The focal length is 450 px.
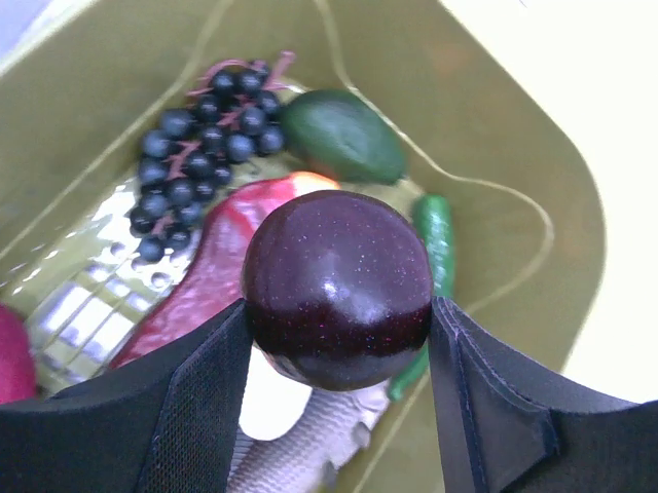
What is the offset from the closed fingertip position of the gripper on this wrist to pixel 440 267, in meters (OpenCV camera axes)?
(0.081, -0.004, 0.184)

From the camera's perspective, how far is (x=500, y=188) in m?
0.30

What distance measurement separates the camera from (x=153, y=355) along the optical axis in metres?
0.10

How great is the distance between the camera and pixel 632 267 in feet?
1.54

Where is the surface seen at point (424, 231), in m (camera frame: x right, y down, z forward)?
(0.075, -0.012, 0.345)

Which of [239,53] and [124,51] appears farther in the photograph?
[239,53]

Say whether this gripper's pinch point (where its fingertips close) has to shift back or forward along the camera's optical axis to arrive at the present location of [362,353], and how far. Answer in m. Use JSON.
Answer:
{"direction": "back", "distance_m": 0.026}

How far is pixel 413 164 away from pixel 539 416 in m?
0.31

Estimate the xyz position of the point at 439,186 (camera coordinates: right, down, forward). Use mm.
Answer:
(88, -48, 349)

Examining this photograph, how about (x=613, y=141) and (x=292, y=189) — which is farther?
(x=613, y=141)

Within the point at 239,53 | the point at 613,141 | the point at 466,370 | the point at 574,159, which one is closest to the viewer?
the point at 466,370

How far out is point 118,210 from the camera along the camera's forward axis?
0.992 feet

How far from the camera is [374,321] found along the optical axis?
0.12 meters

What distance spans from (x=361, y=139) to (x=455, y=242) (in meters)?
0.13

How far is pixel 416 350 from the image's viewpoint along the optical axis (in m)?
0.13

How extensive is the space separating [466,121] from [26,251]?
0.27 meters

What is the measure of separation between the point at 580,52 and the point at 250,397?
50.5 centimetres

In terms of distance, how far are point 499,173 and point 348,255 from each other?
210mm

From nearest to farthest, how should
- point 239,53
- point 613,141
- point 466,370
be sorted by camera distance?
point 466,370, point 239,53, point 613,141

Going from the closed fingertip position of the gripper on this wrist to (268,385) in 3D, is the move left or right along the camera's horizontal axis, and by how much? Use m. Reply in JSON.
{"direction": "left", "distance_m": 0.040}

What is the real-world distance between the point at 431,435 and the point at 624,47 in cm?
49.3

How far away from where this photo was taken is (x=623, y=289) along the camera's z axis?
1.513ft

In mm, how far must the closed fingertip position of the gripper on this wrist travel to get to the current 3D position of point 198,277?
162

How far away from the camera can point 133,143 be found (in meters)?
0.28

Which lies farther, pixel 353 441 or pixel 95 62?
pixel 353 441

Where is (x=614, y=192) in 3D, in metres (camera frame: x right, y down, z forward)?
(0.320, -0.061, 0.474)

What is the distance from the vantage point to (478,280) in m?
0.33
